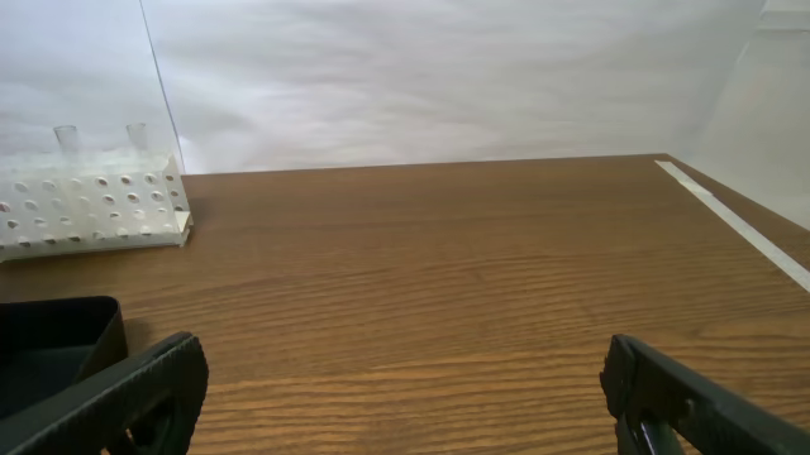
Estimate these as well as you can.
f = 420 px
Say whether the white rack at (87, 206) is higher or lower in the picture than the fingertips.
Higher.

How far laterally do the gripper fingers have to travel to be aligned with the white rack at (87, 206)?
31.6 centimeters to the left.

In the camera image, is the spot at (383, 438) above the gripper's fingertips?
No.

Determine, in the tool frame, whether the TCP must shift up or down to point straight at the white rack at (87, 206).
Down.

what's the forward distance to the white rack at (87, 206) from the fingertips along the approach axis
29.0 centimeters.

